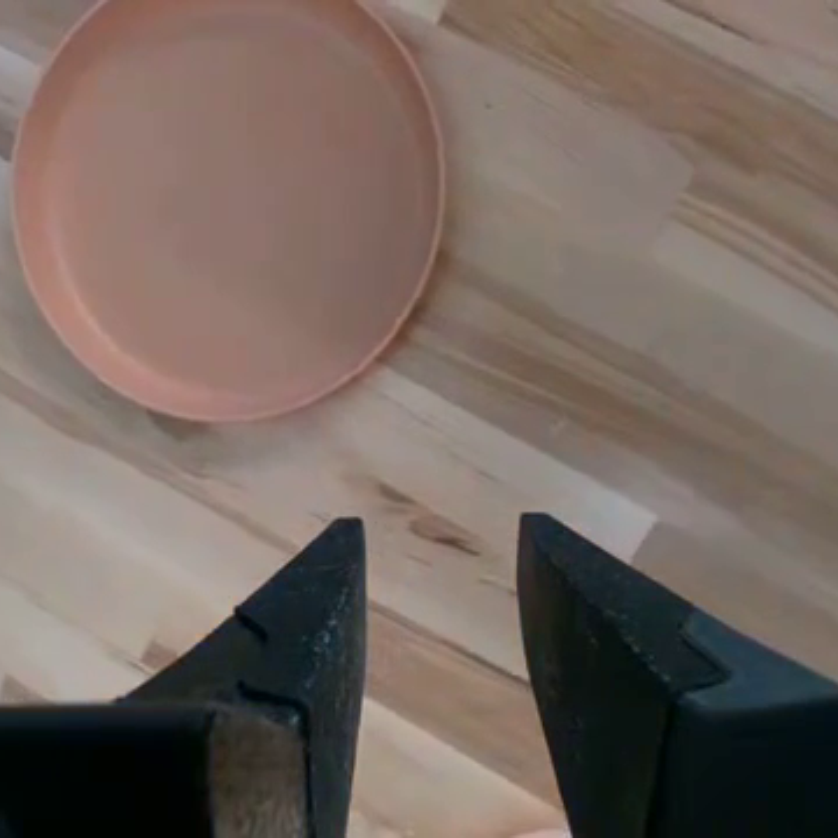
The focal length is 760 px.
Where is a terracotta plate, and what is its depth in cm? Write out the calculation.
Location: (229, 203)
Endpoints: (15, 211), (443, 211)
Size in pixels = 443 - 15 = 428 px
True size ~ 18.8 cm
Distance from the camera = focal length * true size / size in pixels = 760 * 18.8 / 428 = 33.4 cm
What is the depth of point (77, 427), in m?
0.349
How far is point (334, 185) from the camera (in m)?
0.318
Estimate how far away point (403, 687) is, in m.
0.333
